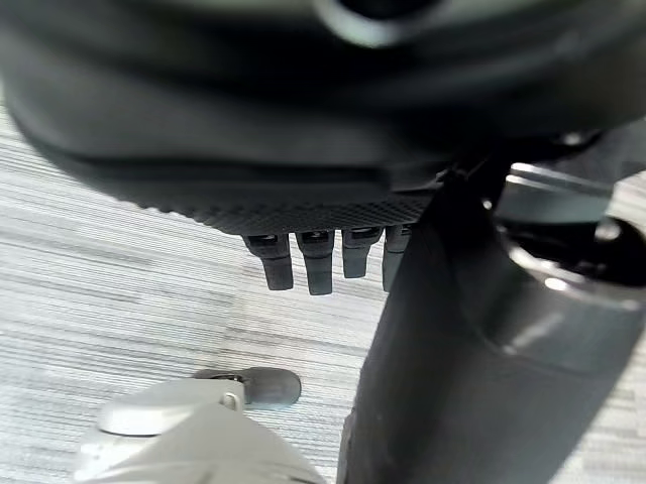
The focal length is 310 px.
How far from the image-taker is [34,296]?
19.78 inches

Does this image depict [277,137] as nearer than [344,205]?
Yes

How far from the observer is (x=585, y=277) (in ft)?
0.158

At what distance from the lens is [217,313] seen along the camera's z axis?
55.2cm

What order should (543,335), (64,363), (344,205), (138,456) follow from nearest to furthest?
(543,335) → (344,205) → (138,456) → (64,363)

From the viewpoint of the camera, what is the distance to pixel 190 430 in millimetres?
180

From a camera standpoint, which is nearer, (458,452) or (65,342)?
(458,452)

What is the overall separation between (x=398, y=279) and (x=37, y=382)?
664 millimetres

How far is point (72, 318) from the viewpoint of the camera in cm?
50.8

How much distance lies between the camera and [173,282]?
0.549 meters

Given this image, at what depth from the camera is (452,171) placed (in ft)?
0.203

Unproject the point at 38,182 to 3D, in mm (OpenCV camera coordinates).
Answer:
(-528, -128, 541)

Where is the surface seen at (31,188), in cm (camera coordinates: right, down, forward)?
(-53.7, -11.6, 53.7)

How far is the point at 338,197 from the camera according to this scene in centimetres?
7.1

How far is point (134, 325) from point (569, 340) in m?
0.618

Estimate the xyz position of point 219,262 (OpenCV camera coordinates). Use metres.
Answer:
(-0.219, 0.016, 0.572)

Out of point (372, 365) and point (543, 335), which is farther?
point (372, 365)

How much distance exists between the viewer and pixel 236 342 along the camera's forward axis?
0.547 meters

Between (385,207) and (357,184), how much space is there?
0.049 ft

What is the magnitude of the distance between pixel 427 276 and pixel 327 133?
0.112 ft

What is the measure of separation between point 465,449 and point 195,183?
0.080 m

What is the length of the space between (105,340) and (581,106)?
0.649 metres

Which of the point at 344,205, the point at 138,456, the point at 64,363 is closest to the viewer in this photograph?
the point at 344,205
